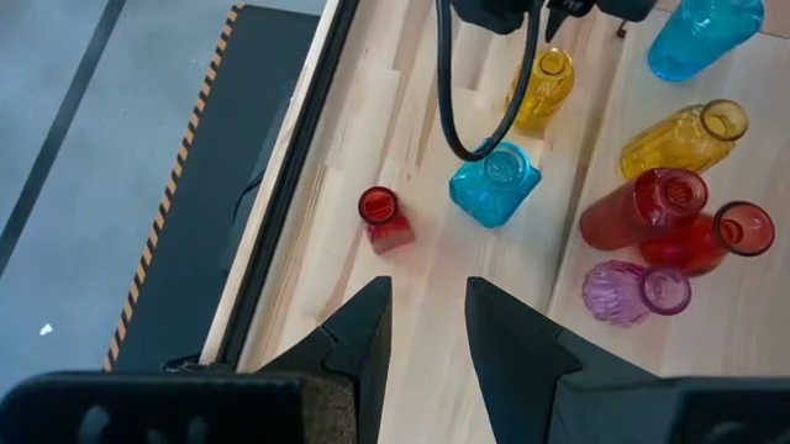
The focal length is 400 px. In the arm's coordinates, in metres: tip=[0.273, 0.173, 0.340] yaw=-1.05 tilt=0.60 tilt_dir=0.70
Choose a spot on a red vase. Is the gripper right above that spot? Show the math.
Red vase: at (390, 233)
Where the gripper would land: (445, 316)
Offset right in the picture ≈ -0.052 m
Offset up in the picture ≈ 0.082 m
Picture right, in the arm's axes = (cos(yaw), sin(yaw)) = (cos(-1.05), sin(-1.05)) = (0.498, -0.867)
Picture up, in the arm's axes = (-sin(yaw), cos(yaw)) = (0.867, 0.498)
Move = offset right × picture right + offset up × picture up = -0.052 × (0.498, -0.867) + 0.082 × (0.867, 0.498) = (0.045, 0.086) m
New position = tip + move = (0.273, 0.173) + (0.045, 0.086) = (0.318, 0.259) m
Length of the move = √(0.045² + 0.086²) = 0.097 m
Lined up (within 0.02 m)? 0.097 ≥ 0.02, so no
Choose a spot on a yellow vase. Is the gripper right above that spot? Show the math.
Yellow vase: at (686, 142)
Where the gripper would land: (445, 316)
Offset right in the picture ≈ 0.207 m
Offset up in the picture ≈ 0.140 m
Picture right, in the arm's axes = (cos(yaw), sin(yaw)) = (cos(-1.05), sin(-1.05)) = (0.498, -0.867)
Picture up, in the arm's axes = (-sin(yaw), cos(yaw)) = (0.867, 0.498)
Move = offset right × picture right + offset up × picture up = 0.207 × (0.498, -0.867) + 0.140 × (0.867, 0.498) = (0.224, -0.110) m
New position = tip + move = (0.273, 0.173) + (0.224, -0.110) = (0.497, 0.063) m
Length of the move = √(0.224² + (-0.110)²) = 0.250 m
Lined up (within 0.02 m)? 0.250 ≥ 0.02, so no
